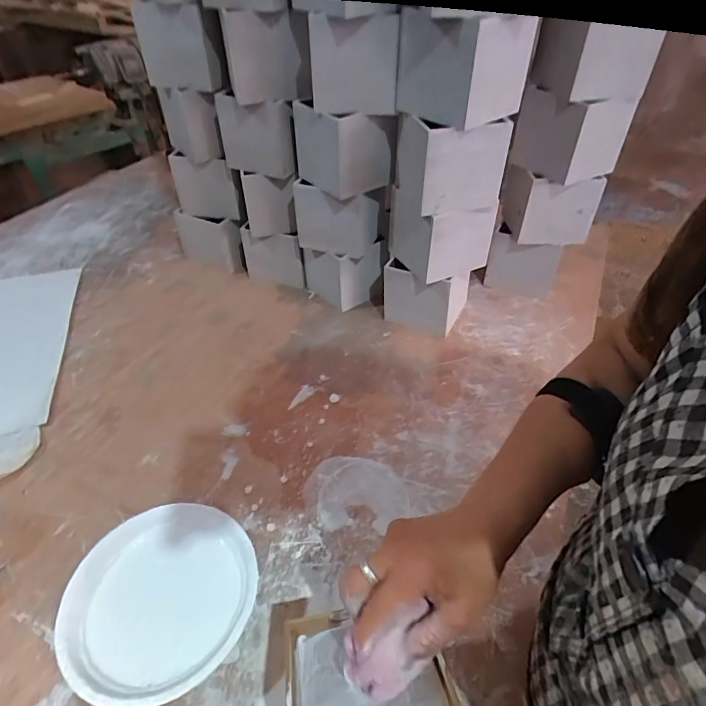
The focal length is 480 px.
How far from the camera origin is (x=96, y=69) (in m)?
2.02

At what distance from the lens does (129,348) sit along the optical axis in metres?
0.78

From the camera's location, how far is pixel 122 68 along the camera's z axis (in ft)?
6.65

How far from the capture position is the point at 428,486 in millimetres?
571

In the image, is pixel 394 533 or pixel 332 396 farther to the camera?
pixel 332 396

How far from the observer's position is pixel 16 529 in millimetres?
542

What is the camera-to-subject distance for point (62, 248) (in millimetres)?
1020

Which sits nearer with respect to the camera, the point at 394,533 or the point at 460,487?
the point at 394,533

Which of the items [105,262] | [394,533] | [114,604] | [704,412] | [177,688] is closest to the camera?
[704,412]

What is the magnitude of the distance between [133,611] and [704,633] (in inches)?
17.70

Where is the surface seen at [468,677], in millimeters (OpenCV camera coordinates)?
(103, 290, 424)

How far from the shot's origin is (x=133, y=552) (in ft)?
1.57

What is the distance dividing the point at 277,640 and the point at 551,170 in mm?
683

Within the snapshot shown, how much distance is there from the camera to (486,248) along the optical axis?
0.69 m

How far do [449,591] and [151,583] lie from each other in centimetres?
30.9

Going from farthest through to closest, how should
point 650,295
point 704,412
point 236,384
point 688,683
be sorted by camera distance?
point 236,384 > point 650,295 > point 704,412 > point 688,683

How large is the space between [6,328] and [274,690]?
31.51 inches

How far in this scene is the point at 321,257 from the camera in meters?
0.78

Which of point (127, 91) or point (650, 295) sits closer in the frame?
point (650, 295)

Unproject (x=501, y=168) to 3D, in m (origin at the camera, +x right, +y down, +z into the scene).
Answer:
(0.192, -0.239, 0.615)

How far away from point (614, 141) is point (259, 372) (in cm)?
61.4

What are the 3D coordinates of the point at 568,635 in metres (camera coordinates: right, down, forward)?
(0.128, 0.168, 0.281)
